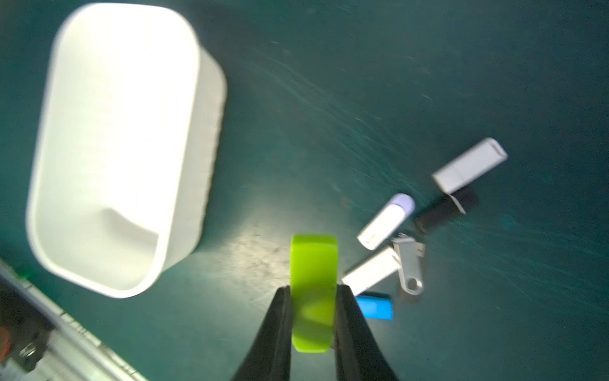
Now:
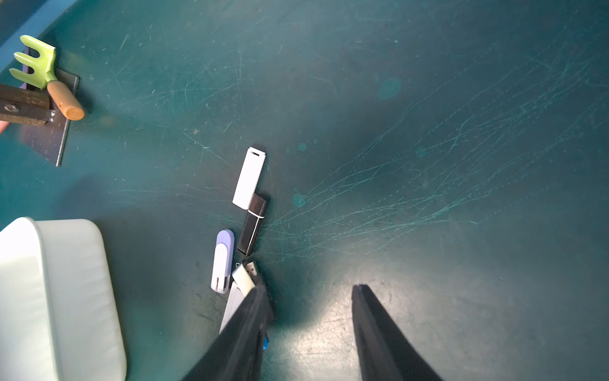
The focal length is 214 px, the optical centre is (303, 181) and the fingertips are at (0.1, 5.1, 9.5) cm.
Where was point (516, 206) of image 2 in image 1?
out of view
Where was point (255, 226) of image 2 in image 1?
[448, 215]
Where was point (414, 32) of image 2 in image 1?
out of view
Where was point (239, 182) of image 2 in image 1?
[456, 164]
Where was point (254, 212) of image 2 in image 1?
[459, 202]
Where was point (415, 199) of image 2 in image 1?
out of view
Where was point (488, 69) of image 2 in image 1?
out of view
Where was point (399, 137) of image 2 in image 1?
out of view
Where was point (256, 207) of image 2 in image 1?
[462, 199]
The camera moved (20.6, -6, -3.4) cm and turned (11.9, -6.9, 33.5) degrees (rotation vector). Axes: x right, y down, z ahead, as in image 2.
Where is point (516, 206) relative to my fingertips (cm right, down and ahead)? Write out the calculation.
Match in image 1: out of view, so can't triangulate
Estimated depth: about 14.5 cm
Right of the camera = (x - centre x) * depth / focal length = (516 - 303) * 14.5 / 214 = 14.4 cm
Down from the camera = (y - centre y) * depth / focal length = (206 - 181) * 14.5 / 214 = 1.7 cm
Offset = (right, down, depth) - fingertips = (14.4, 1.7, 14.5) - (0.1, 5.1, 9.5) = (14.3, -3.4, 5.0) cm
Would closing now pinch that exact spot? no
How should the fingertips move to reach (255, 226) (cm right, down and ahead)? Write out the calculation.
Match in image 1: (448, 215)
Lens distortion: small
With the camera's turn undone = (448, 215) rotated by (-11.9, 6.9, -33.5) degrees = (497, 160)
Shift in x = 497 - 255 = 242 px
Pixels from centre = 497 - 303 = 194 px
Depth = (focal length * move right - pixels from centre * move ahead) / shift = (214 * 20.6 - 194 * (-3.4)) / 242 = (4408.4 - (-659.6)) / 242 = 5068 / 242 = 20.9 cm
Right of the camera: about -4.8 cm
Down from the camera: about 4.1 cm
Offset = (right, down, depth) - fingertips = (-4.8, 4.1, 20.9) - (0.1, 5.1, 9.5) = (-4.9, -1.0, 11.4) cm
Would closing now pinch that exact spot? no
